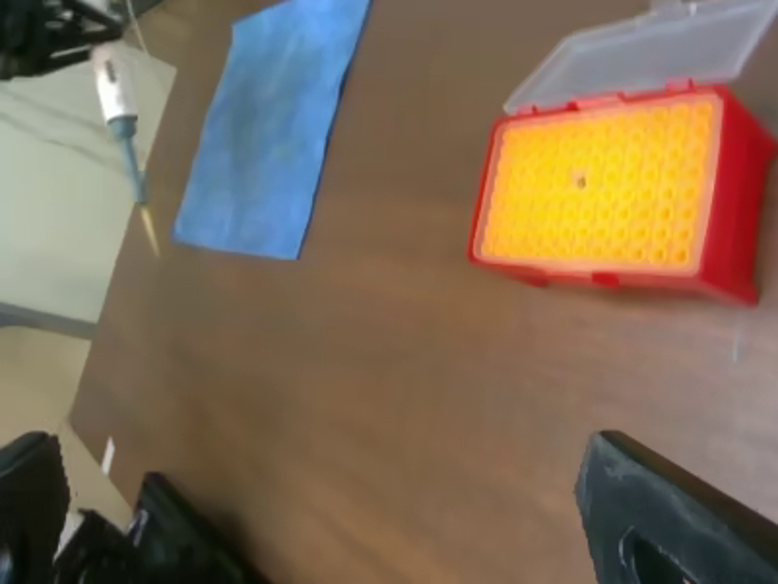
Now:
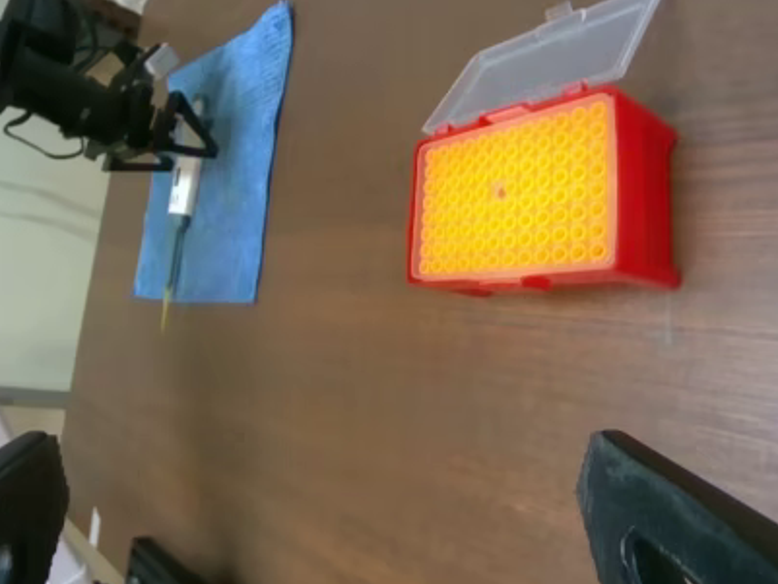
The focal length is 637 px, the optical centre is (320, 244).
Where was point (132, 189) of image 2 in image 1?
[183, 133]
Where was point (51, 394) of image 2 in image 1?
[79, 324]
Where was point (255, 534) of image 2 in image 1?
[268, 487]
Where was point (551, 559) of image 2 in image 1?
[574, 557]
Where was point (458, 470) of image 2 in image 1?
[488, 456]
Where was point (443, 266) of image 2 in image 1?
[507, 250]
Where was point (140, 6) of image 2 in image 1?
out of view
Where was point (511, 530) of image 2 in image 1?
[535, 523]
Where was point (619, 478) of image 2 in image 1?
on the gripper
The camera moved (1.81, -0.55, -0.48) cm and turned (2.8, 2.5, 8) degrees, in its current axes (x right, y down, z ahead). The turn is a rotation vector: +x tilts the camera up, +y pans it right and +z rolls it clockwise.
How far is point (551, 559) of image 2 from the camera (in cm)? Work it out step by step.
In image 1: (574, 557)
Lens distortion: small
Without the rotation = (574, 557) rotated by (-2.8, -2.5, -8) degrees = (591, 553)
Shift in x = 591 - 551 = 40 px
Pixels from centre = 591 - 320 = 271 px
Depth = (focal length * move right - pixels from centre * move ahead) / shift = (637 * 1.81 - 271 * (-0.48)) / 40 = (1152.97 - (-130.08)) / 40 = 1283.05 / 40 = 32.1 cm
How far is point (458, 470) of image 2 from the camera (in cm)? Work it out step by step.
In image 1: (488, 456)
Lens distortion: small
Without the rotation = (488, 456) rotated by (-2.8, -2.5, -8) degrees = (491, 465)
Shift in x = 491 - 458 = 33 px
Pixels from centre = 491 - 320 = 171 px
Depth = (focal length * move right - pixels from centre * move ahead) / shift = (637 * 1.81 - 171 * (-0.48)) / 33 = (1152.97 - (-82.08)) / 33 = 1235.05 / 33 = 37.4 cm
